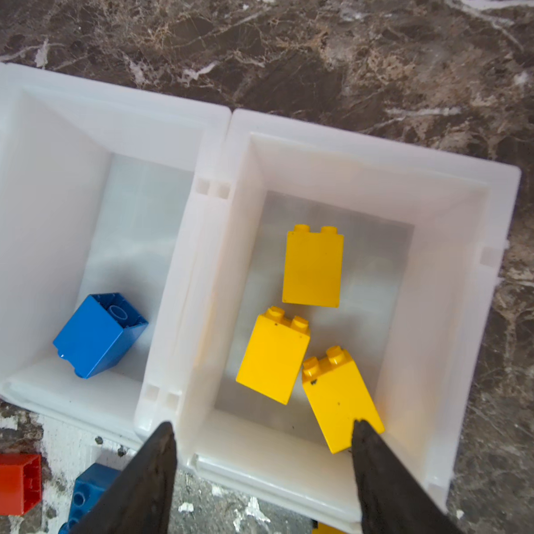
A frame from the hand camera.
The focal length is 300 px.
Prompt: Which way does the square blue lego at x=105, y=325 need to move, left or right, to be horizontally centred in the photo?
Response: right

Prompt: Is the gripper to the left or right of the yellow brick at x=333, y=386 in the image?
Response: left

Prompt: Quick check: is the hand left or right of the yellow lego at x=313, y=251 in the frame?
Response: left

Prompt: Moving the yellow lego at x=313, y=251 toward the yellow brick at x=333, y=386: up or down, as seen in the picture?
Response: down

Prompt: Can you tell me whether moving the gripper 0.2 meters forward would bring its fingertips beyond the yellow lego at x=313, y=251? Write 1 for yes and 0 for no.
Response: 1

